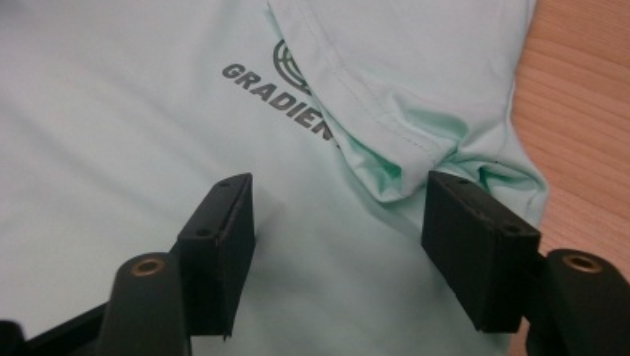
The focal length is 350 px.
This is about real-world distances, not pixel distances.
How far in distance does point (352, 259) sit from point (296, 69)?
0.277 feet

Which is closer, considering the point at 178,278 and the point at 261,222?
the point at 178,278

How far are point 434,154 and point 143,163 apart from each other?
9.8 cm

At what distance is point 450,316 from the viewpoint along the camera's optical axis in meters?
0.097

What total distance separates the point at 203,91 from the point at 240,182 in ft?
0.225

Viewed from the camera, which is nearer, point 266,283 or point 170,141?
point 266,283

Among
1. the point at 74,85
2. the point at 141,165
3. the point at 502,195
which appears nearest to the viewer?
the point at 502,195

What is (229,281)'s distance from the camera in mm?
69

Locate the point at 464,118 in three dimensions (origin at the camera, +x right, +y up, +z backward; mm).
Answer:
(43, 17, -100)

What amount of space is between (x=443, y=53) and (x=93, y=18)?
0.168 m

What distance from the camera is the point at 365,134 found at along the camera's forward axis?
0.398 ft

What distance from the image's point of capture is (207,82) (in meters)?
0.143

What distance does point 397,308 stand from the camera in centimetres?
9.8

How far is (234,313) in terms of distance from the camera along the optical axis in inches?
2.84

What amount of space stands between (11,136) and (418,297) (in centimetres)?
15.6

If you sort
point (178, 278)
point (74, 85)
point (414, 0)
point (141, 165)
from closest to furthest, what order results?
point (178, 278) → point (141, 165) → point (74, 85) → point (414, 0)

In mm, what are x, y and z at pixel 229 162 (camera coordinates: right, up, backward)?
(-30, 6, -123)

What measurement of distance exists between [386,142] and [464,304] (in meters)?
0.049

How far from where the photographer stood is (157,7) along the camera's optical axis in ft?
0.561

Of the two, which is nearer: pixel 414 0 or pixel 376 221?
pixel 376 221

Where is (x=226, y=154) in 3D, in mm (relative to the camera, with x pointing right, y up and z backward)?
(-32, 9, -124)

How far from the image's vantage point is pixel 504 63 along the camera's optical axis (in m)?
0.147

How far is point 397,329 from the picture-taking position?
95 millimetres
